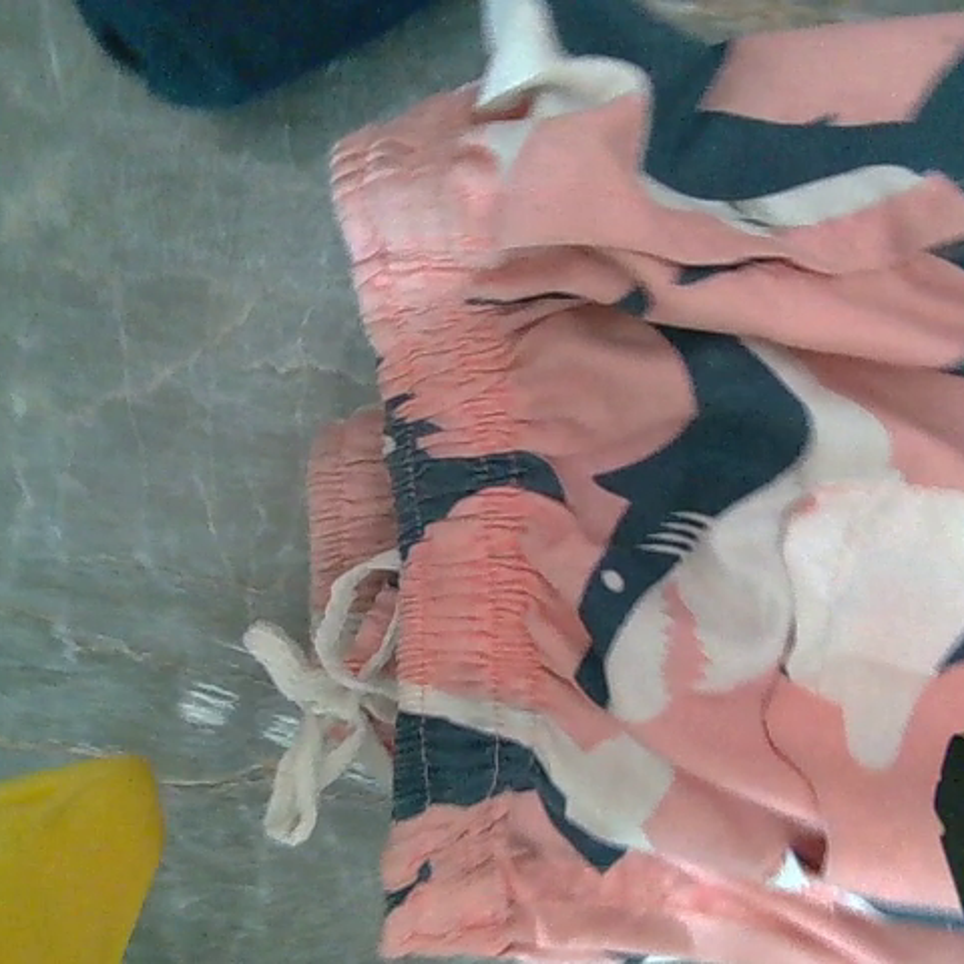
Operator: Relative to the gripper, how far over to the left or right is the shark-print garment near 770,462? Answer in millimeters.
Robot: 41 mm right
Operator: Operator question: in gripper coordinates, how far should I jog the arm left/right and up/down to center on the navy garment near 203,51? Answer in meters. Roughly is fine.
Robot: 0.06 m left / 0.08 m up
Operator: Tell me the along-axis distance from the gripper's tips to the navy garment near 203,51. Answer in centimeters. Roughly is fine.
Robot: 9 cm
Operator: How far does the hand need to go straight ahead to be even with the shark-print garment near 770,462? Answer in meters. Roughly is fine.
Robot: 0.06 m
